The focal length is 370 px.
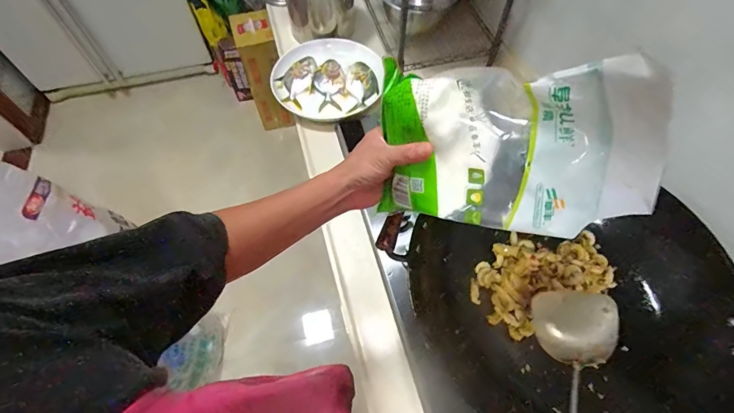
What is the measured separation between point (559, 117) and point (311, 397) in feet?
1.443

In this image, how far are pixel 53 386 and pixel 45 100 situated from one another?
6.871 ft

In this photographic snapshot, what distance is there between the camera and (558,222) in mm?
366

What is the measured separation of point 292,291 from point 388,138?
120.1 centimetres

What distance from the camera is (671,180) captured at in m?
0.606

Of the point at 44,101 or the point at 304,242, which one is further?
the point at 44,101

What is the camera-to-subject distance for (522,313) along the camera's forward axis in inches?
23.54

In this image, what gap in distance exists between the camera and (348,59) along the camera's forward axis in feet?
3.403

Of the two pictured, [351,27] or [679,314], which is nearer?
[679,314]

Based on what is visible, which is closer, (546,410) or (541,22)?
(546,410)

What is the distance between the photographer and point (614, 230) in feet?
2.110

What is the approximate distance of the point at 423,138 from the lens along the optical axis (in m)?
0.405

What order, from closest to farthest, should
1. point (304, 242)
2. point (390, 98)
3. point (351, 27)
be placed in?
point (390, 98), point (351, 27), point (304, 242)

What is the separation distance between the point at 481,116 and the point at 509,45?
68.7 centimetres

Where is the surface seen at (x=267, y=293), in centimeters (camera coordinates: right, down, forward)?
(-40.2, 35.0, 148.0)

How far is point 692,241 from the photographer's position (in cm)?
58.7

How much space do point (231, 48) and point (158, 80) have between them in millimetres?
678

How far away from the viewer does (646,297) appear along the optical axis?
22.94 inches

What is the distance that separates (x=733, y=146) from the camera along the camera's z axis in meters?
0.551

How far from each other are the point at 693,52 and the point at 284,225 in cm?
67.4

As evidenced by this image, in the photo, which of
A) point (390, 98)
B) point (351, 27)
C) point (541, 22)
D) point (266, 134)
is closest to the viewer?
point (390, 98)

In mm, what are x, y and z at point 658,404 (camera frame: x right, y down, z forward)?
(393, 267, 496)

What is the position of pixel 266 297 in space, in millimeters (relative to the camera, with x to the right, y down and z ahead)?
(-404, 365, 1481)
